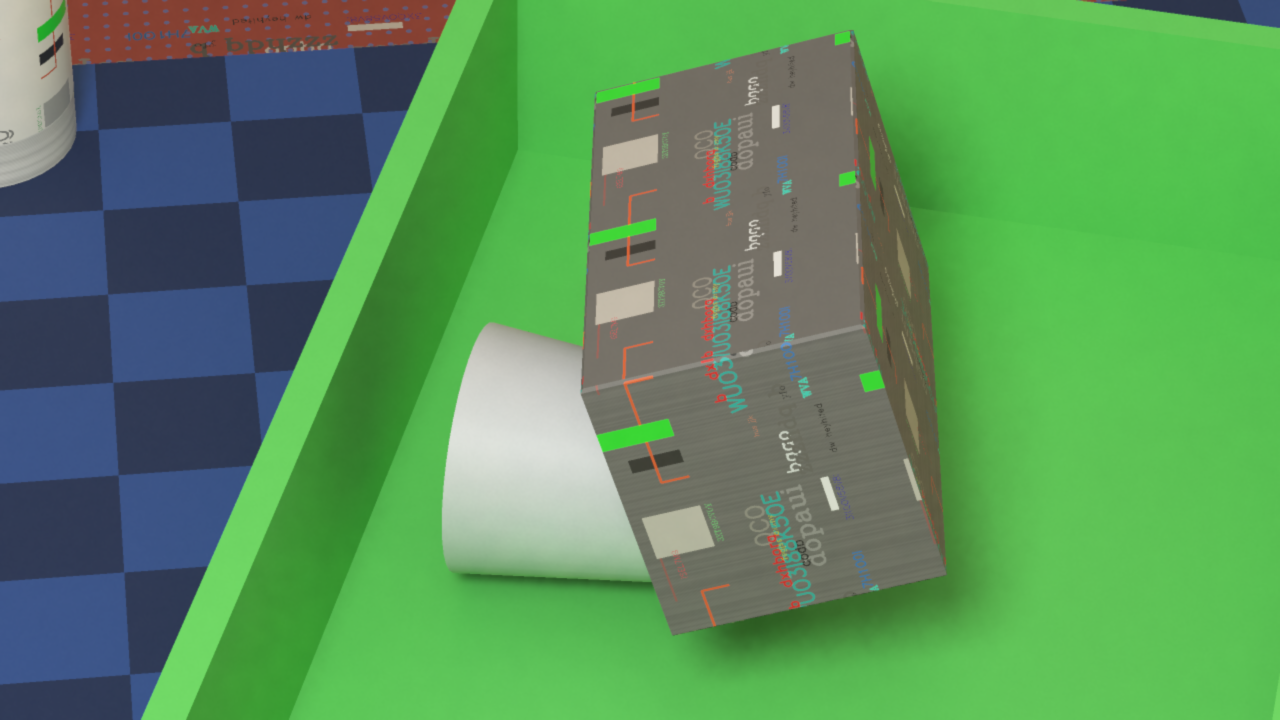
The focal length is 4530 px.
Q1. which is nearer, the spot at [787, 325] or the spot at [431, 17]
A1. spot at [787, 325]

Q2. which is nearer, the box at [761, 336] or the spot at [980, 193]
A2. box at [761, 336]

Q3. which is nearer, the spot at [551, 375] or the spot at [152, 1]
A3. spot at [551, 375]

Q4. Say how far the spot at [980, 193] is from the box at [761, 336]. Measure in centimetres. Digits only.
A4. 26.2

Q5. Please report the distance between the lens and the spot at [677, 703]. Measure in centimetres. Digits only.
A5. 113.6

Q6. Checking: how far is the spot at [798, 19] from my camera right now in centimetres? Digits only.
A6. 126.1

Q7. Give me the direct distance from the spot at [152, 1] to the spot at [677, 703]. Measure in centimetres. Digits only.
A7. 184.6

